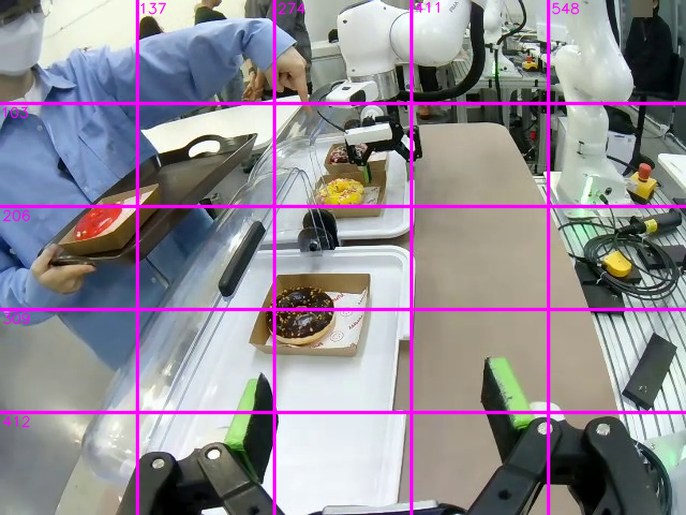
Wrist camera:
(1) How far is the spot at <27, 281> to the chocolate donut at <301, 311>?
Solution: 39.8 centimeters
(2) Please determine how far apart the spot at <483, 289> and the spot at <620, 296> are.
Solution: 34.7 centimeters
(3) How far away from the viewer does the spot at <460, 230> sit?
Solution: 64.2 centimeters
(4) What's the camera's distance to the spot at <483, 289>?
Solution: 52.9 centimeters
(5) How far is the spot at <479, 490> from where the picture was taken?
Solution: 32.3 centimeters
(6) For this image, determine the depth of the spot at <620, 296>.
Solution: 61.7 centimeters
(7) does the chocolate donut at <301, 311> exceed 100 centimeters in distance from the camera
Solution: No
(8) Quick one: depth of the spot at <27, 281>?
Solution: 41.3 centimeters
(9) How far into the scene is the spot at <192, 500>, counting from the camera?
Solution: 9.0 centimeters
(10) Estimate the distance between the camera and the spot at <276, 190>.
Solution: 45.1 centimeters
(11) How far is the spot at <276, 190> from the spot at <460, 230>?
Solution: 34.0 centimeters
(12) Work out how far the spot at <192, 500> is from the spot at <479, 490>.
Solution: 33.3 centimeters
